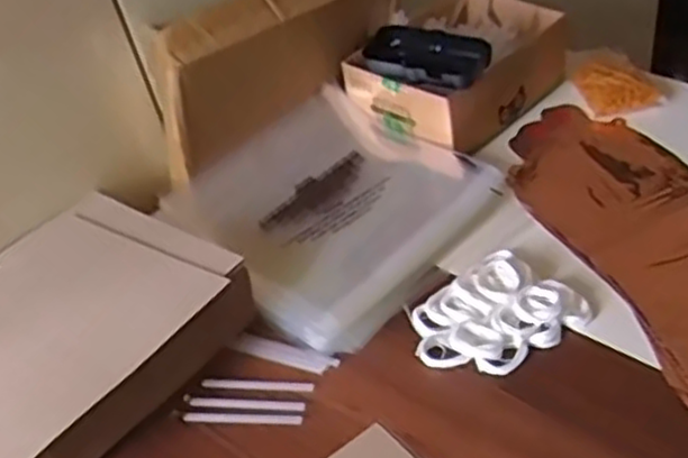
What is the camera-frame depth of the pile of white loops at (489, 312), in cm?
56.3
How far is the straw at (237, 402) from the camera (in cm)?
53.4
